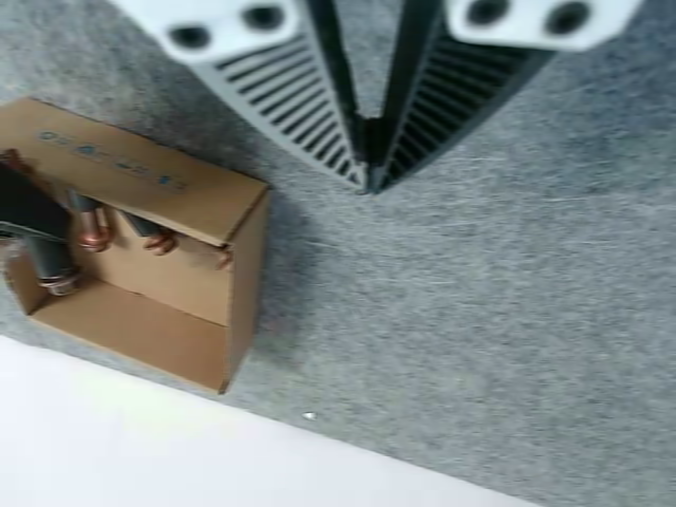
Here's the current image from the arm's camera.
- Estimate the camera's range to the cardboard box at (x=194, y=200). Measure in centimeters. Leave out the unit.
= 23.2
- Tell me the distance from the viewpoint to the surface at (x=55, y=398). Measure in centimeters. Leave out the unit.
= 43.8
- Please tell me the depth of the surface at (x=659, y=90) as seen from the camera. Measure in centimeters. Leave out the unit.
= 17.0
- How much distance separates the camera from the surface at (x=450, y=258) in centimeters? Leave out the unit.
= 25.0
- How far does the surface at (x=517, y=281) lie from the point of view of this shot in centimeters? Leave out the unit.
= 24.6
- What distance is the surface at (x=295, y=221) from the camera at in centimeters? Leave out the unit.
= 26.7
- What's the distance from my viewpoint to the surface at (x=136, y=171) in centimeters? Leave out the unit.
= 23.9
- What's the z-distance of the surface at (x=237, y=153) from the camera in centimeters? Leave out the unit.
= 24.8
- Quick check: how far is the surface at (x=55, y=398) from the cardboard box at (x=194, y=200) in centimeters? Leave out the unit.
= 32.2
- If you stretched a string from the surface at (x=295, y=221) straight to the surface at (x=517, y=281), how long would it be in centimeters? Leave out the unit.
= 12.2
